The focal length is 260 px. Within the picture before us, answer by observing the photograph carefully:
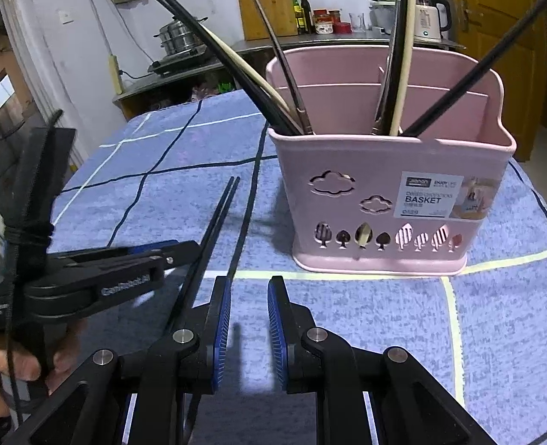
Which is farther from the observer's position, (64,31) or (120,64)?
(120,64)

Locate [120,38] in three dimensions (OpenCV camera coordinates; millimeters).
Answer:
(-868, -1098, 1081)

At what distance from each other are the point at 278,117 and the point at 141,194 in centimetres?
25.2

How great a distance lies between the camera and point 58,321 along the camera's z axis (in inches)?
3.35

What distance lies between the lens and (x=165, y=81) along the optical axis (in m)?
1.081

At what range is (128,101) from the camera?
1.217 m

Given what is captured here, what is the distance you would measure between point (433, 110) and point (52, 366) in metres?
0.247

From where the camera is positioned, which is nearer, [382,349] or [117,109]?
[382,349]

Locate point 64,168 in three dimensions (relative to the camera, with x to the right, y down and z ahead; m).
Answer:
(-0.106, -0.028, 0.102)

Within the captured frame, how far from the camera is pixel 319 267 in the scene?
194mm

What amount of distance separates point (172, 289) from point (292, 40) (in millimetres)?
1243

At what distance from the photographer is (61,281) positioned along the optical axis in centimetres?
9.0

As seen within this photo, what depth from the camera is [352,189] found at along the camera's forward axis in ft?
0.465

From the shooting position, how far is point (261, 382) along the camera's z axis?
0.141 meters

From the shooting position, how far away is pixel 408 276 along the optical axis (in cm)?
17.4

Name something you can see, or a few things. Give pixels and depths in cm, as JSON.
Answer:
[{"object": "pink basket", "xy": [386, 184], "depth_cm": 13.2}]

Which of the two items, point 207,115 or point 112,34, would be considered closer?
point 207,115

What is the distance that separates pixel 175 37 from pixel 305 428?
1.501 metres
